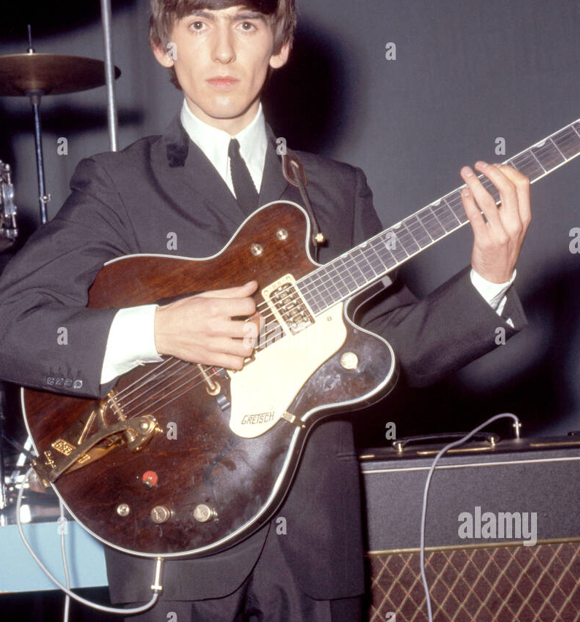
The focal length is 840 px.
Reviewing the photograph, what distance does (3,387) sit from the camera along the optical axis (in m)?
2.84

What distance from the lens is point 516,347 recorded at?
150 inches

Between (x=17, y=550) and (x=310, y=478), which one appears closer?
(x=310, y=478)

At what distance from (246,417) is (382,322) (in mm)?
376

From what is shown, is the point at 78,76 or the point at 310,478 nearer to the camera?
the point at 310,478

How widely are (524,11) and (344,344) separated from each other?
3088 millimetres

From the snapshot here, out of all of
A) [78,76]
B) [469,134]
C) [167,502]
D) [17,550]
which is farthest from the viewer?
[469,134]

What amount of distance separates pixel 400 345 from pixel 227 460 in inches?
15.6

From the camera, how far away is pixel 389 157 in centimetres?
386

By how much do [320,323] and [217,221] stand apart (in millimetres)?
260

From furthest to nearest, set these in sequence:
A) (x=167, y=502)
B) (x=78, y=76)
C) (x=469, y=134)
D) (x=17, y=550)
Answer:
(x=469, y=134), (x=78, y=76), (x=17, y=550), (x=167, y=502)

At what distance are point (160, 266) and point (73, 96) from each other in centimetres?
262

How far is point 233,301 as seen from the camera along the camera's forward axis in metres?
1.33

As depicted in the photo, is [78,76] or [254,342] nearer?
[254,342]

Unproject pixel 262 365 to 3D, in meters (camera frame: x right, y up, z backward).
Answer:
(-0.05, -0.09, -1.38)

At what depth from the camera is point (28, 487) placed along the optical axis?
2.12m

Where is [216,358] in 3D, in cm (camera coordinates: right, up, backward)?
(-12, -8, -133)

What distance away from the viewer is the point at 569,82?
3935mm

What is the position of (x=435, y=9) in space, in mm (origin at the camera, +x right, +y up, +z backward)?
(657, 1361, -3903)

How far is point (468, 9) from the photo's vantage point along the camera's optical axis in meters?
3.91

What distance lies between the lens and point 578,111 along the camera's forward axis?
393 centimetres

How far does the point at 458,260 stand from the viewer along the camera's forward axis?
12.6 ft

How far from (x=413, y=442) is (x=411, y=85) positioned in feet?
7.36
